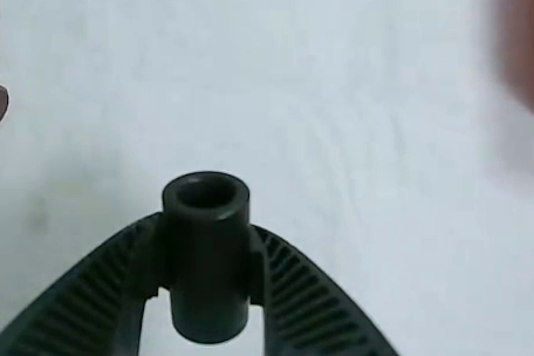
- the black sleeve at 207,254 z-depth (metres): 0.118
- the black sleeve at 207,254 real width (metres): 0.021
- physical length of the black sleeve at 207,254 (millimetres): 42
